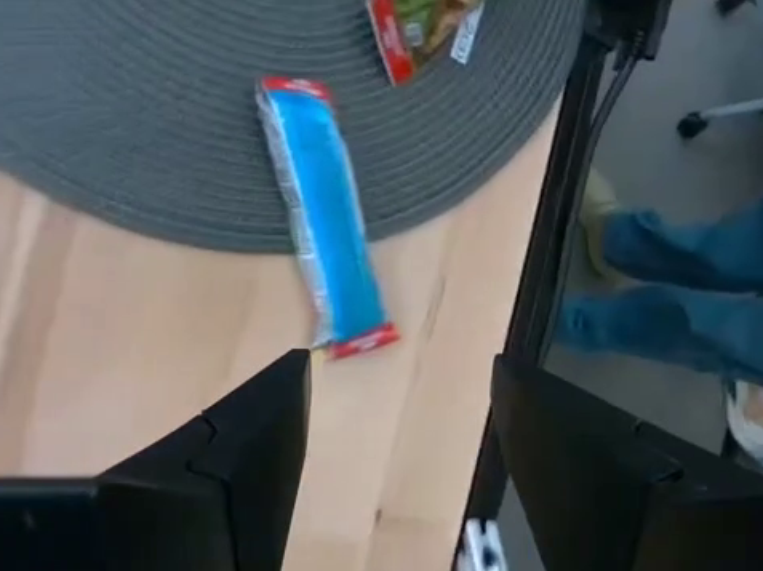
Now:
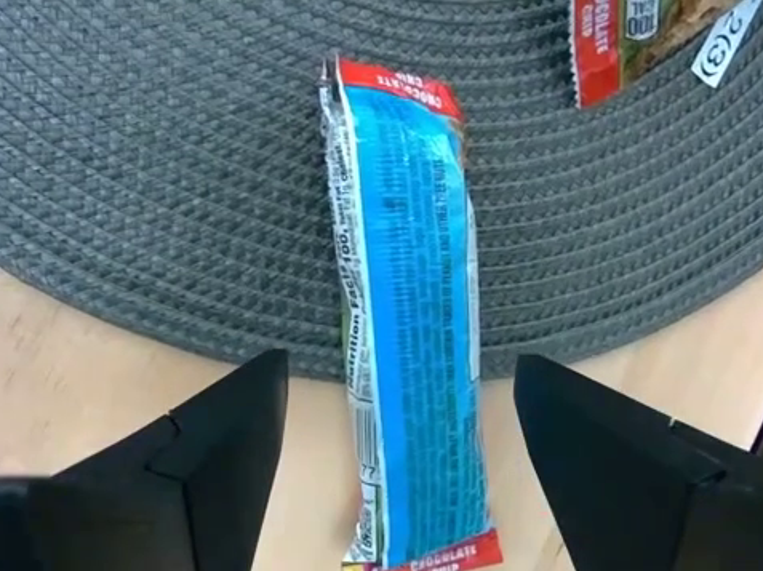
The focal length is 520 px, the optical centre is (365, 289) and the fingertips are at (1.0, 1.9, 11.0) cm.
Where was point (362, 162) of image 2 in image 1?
[286, 129]
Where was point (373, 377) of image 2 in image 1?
[311, 240]
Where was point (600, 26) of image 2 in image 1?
[394, 41]
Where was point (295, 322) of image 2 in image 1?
[264, 223]
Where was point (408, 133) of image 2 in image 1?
[307, 112]
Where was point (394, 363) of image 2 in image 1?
[322, 235]
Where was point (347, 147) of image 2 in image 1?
[277, 123]
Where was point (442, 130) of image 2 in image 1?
[323, 108]
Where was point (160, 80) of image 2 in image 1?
[164, 100]
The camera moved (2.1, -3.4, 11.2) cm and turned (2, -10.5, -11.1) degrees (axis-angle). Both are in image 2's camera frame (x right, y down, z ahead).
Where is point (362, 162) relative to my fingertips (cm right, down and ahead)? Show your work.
Same point in image 1: (286, 129)
Lens distortion: small
Corrected for the turn = (286, 129) rotated by (-2, 10.5, 11.1) degrees = (412, 147)
Parallax in x = 412 - 362 = 50 px
Pixels from centre = 412 - 365 = 47 px
Depth = (focal length * move right - pixels from centre * move ahead) / parallax = (520 * 2.1 - 47 * 11.2) / 50 = (1092 - 526.4) / 50 = 565.6 / 50 = 11.3 cm
Right of the camera = (x - centre x) * depth / focal length = (362 - 365) * 11.3 / 520 = -0.1 cm
Down from the camera = (y - centre y) * depth / focal length = (162 - 289) * 11.3 / 520 = -2.8 cm
Offset = (right, down, depth) - fingertips = (-0.1, -2.8, 11.3) - (1.0, 1.9, 11.0) = (-1.1, -4.7, 0.3) cm
Between the fingers? no
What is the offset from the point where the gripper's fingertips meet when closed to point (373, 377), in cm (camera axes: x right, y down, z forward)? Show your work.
Same point in image 1: (311, 240)
Lens distortion: small
Corrected for the turn = (311, 240) rotated by (-2, 10.5, 11.1) degrees = (415, 258)
Parallax in y = 258 - 377 = -119 px
Pixels from centre = 258 - 289 = -31 px
Depth = (focal length * move down - pixels from centre * move ahead) / parallax = (520 * (-3.4) - (-31) * 11.2) / (-119) = (-1768 - (-347.2)) / (-119) = -1420.8 / (-119) = 11.9 cm
Right of the camera = (x - centre x) * depth / focal length = (373 - 365) * 11.9 / 520 = 0.2 cm
Down from the camera = (y - centre y) * depth / focal length = (377 - 289) * 11.9 / 520 = 2.0 cm
Offset = (right, down, depth) - fingertips = (0.2, 2.0, 11.9) - (1.0, 1.9, 11.0) = (-0.8, 0.1, 0.9) cm
Between the fingers? maybe
